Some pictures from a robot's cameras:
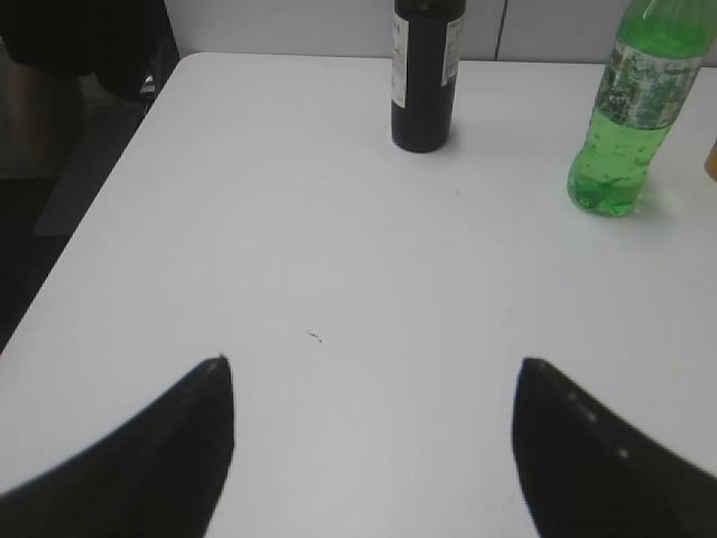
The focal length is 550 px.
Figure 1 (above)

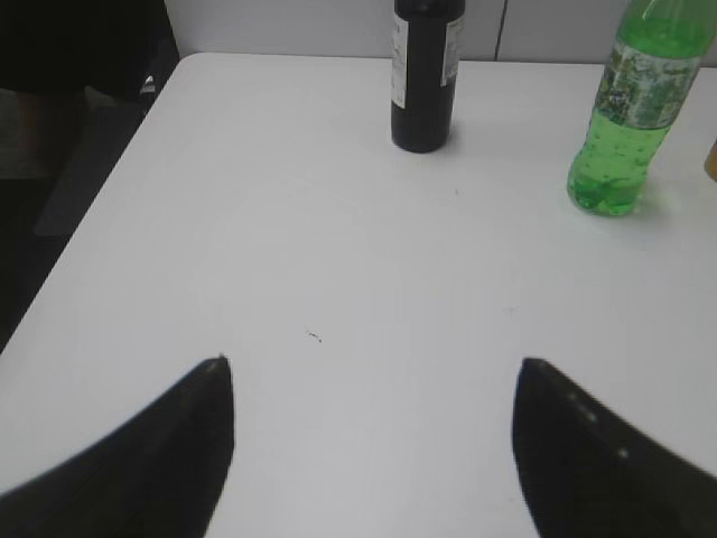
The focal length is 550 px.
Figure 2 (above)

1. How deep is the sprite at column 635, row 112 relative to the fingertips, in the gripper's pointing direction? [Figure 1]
29.8 centimetres in the pointing direction.
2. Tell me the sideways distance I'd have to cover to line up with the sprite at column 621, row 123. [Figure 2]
Best guess: 18.3 centimetres to the right.
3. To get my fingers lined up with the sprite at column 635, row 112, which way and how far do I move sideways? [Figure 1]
Estimate: 18.8 centimetres to the right.
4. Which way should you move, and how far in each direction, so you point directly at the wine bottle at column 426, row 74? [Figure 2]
Shift it 5.0 centimetres to the right and 5.1 centimetres up.
